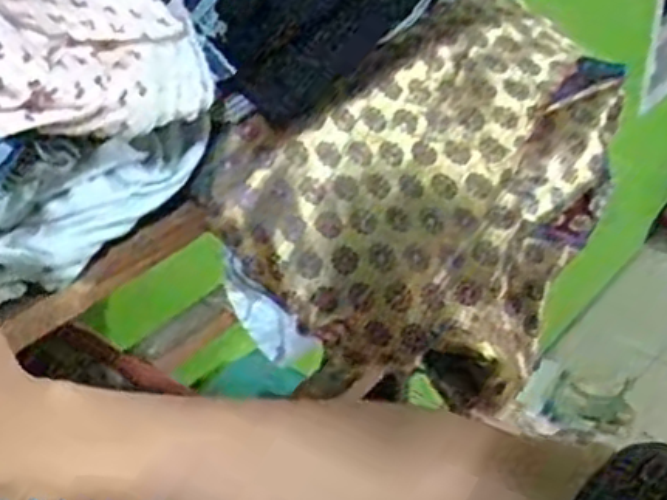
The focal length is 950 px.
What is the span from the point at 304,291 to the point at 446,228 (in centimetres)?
8.8

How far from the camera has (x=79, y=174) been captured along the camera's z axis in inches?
19.27

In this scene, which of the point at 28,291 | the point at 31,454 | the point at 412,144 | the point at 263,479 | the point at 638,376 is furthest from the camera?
the point at 638,376

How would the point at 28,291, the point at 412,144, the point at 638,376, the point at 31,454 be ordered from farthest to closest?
1. the point at 638,376
2. the point at 412,144
3. the point at 28,291
4. the point at 31,454

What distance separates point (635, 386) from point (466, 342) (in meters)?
1.36

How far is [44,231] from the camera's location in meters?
0.48

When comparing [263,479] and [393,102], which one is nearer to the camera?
[263,479]

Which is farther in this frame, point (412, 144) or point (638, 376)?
point (638, 376)

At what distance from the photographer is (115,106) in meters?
0.40

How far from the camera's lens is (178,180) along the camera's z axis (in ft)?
1.72

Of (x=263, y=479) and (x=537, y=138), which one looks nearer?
(x=263, y=479)

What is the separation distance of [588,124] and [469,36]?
92 mm

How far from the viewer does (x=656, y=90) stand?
2035 mm

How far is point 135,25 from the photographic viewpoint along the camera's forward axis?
0.42m

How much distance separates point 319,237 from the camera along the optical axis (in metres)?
0.52

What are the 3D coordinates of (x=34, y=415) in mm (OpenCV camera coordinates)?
(-109, 60, 343)

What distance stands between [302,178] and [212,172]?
0.05 meters

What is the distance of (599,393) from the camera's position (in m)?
1.79

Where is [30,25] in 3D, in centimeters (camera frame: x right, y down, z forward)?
(-12.4, -9.2, 38.8)

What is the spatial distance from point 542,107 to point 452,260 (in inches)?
4.76

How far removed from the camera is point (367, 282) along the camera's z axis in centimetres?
51.5

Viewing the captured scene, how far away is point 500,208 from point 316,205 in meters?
0.11

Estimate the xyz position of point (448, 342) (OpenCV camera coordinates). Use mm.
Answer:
(64, 52, 525)
